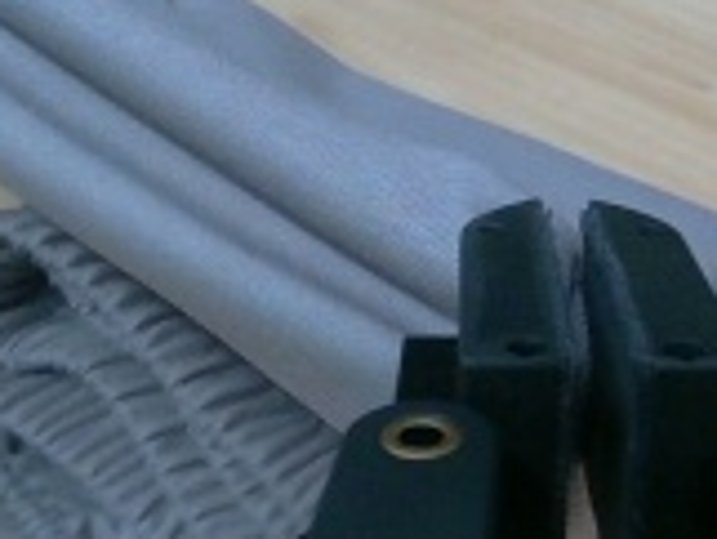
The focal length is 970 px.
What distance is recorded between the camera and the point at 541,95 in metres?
0.32

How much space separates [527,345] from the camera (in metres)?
0.08

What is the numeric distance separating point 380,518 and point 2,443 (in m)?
0.19

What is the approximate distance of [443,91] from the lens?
32.3 centimetres

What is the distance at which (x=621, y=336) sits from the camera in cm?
8.1

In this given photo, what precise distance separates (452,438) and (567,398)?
0.01 m

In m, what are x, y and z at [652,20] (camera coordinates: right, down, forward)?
(0.107, -0.091, 0.340)

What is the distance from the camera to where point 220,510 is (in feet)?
0.68

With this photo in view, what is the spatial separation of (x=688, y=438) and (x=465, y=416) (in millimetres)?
18

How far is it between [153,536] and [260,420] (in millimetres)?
32

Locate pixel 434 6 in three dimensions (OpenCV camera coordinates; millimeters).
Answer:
(29, -99, 362)

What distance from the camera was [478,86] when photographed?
32.4 centimetres

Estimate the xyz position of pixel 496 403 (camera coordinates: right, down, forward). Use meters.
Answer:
(0.011, 0.011, 0.077)

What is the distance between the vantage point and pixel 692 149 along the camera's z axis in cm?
28.7

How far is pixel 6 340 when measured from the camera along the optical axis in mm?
244

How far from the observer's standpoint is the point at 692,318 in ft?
0.26
